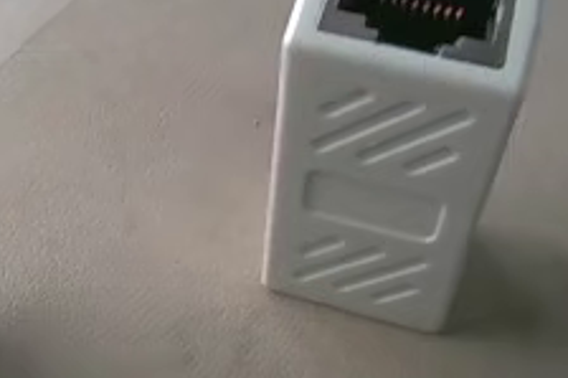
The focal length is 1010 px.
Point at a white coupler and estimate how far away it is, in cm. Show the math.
Location: (404, 135)
Edge pixels: (276, 101), (504, 153)
Size in pixels = √((504 − 276)² + (153 − 101)²) = 234 px
True size ≈ 2.0 cm
Depth = focal length × true size / size in pixels = 1010 × 2.0 / 234 = 8.6 cm
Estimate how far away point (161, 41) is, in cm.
13.7
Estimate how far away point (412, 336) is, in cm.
10.5
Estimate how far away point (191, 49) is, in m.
0.137
